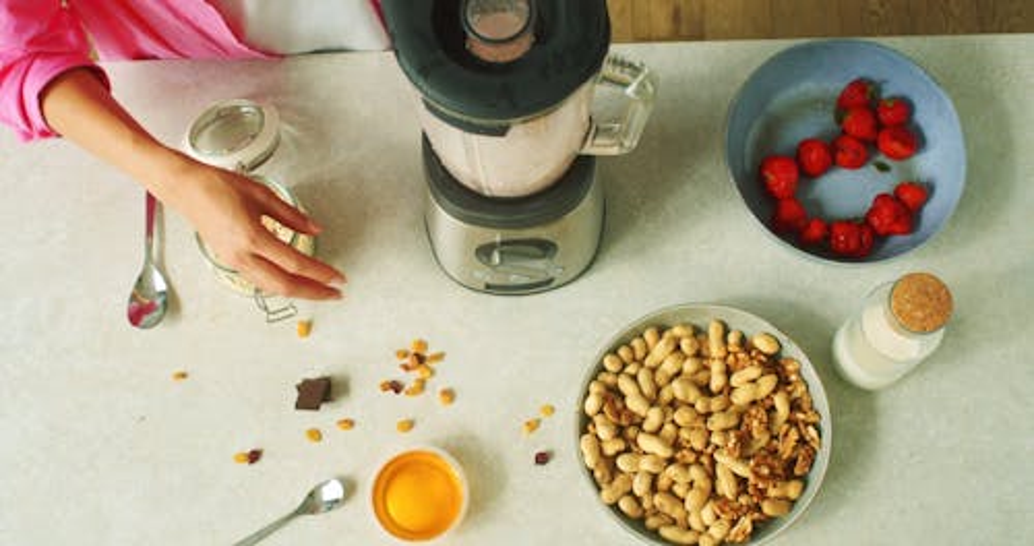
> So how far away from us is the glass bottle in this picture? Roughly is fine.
The estimated depth of the glass bottle from the camera is 1.2 m.
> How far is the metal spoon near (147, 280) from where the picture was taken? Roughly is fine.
The distance between the lens and the metal spoon near (147, 280) is 1.3 m.
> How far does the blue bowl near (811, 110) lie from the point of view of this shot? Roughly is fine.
The distance between the lens and the blue bowl near (811, 110) is 1.4 m.
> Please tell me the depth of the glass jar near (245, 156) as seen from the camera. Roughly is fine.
The distance from the camera to the glass jar near (245, 156) is 1.3 m.
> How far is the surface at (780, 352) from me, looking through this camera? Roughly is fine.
The surface at (780, 352) is at a depth of 1.2 m.
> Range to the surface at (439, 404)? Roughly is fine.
From where the picture was taken, the surface at (439, 404) is about 1.3 m away.
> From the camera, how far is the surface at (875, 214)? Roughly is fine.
From the lens, the surface at (875, 214) is about 1.3 m away.
